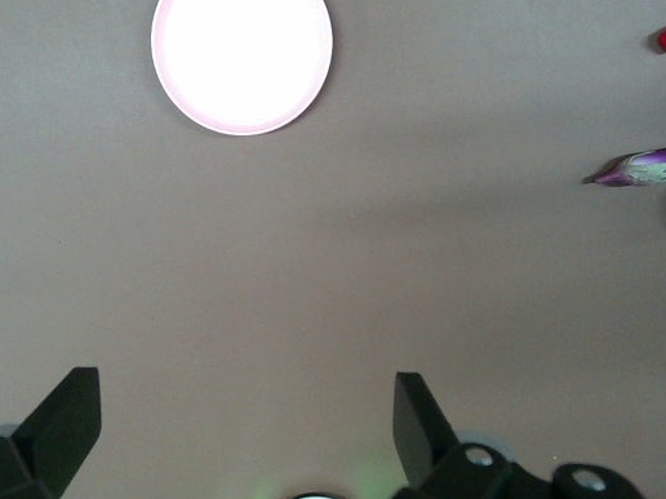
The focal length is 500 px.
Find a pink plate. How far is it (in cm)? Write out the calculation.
Position in the image: (243, 40)
Endpoints: (151, 41), (333, 41)
Size in the image = 333 - 151 = 182 px
Actual size: about 20.1 cm
Distance from the camera = focal length * actual size / size in the image = 500 * 20.1 / 182 = 55.2 cm
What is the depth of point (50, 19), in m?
0.565
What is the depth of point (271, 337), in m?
0.651
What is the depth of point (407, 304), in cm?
63.8
